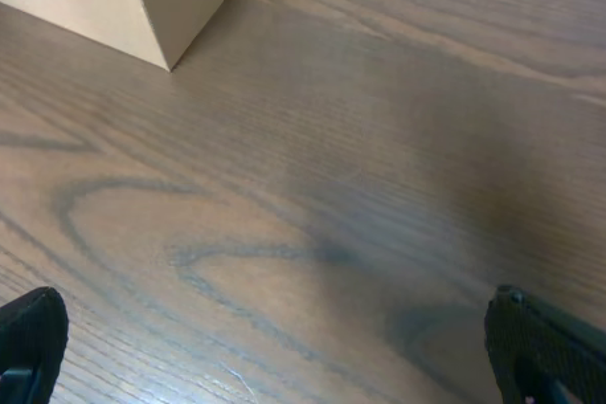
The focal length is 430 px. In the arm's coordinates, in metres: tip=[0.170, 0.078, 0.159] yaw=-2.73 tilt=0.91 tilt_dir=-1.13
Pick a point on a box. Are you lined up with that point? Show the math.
Box: at (139, 4)
Where the gripper would land if it went straight down: (285, 362)
Offset right in the picture: about -0.092 m
Offset up in the picture: about 0.205 m
Picture right, in the arm's axes = (cos(yaw), sin(yaw)) = (cos(-2.73), sin(-2.73)) = (-0.916, -0.400)
Picture up, in the arm's axes = (-sin(yaw), cos(yaw)) = (0.400, -0.916)
Move = offset right * picture right + offset up * picture up = -0.092 * (-0.916, -0.400) + 0.205 * (0.400, -0.916) = (0.166, -0.151) m
Goal = tip + move = (0.170, 0.078) + (0.166, -0.151) = (0.336, -0.073) m
Length of the move = sqrt(0.166^2 + (-0.151)^2) = 0.224 m
Lined up (within 0.02 m)? 0.224 >= 0.02, so no
